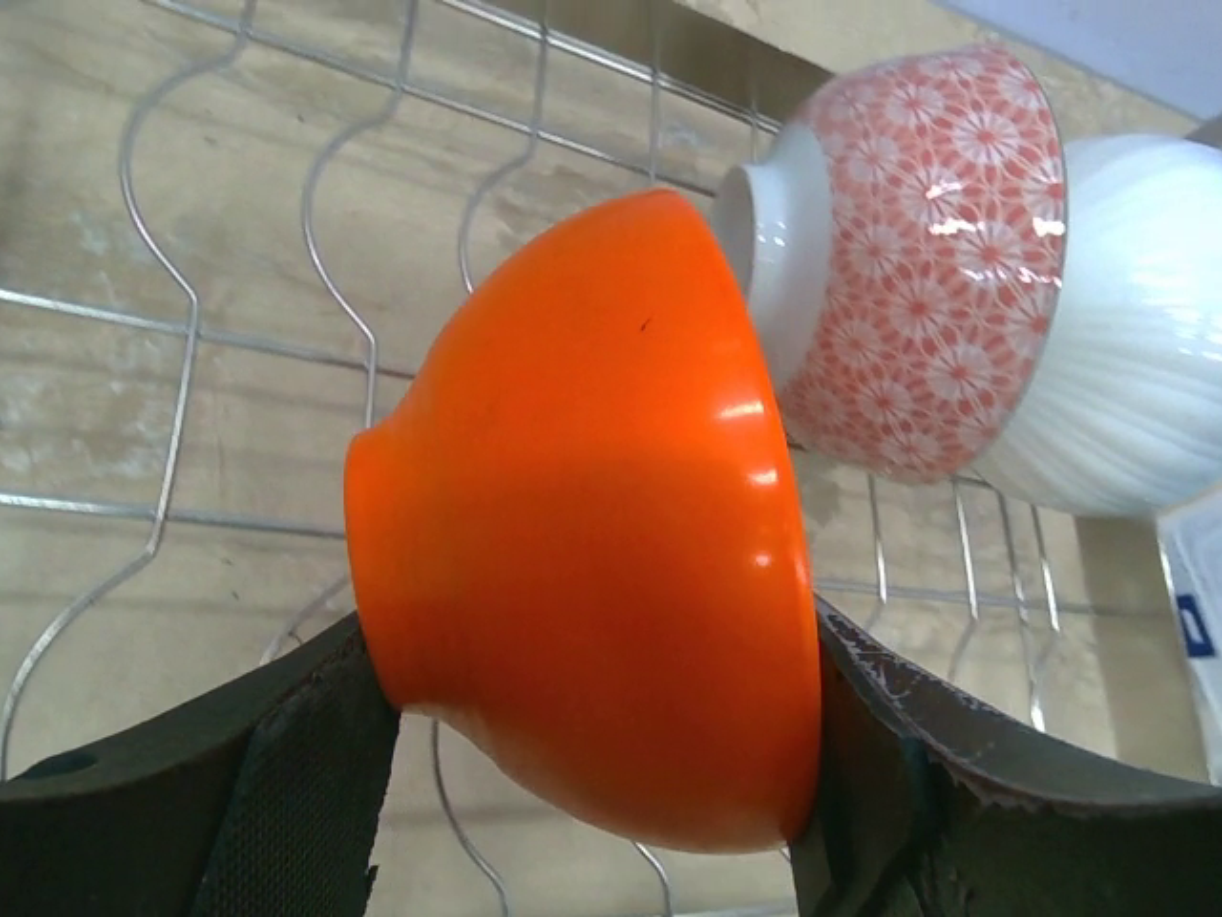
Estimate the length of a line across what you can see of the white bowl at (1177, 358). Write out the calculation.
Real span ≈ 10.2 cm
Edge pixels: (1112, 515), (1218, 152)
Apparent span = sqrt((1218 - 1112)^2 + (515 - 152)^2) = 378 px
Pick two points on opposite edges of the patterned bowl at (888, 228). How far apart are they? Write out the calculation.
Real span ≈ 9.4 cm
Edge pixels: (847, 76), (983, 445)
Apparent span = sqrt((983 - 847)^2 + (445 - 76)^2) = 393 px
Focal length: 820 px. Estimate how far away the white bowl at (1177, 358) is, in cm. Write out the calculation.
Distance = focal length * real span / apparent span = 820 * 10.2 / 378 = 22.1 cm
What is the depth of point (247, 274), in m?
0.232
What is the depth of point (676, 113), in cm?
33.3
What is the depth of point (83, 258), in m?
0.212
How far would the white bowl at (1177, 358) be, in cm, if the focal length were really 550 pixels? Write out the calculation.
Distance = focal length * real span / apparent span = 550 * 10.2 / 378 = 14.8 cm
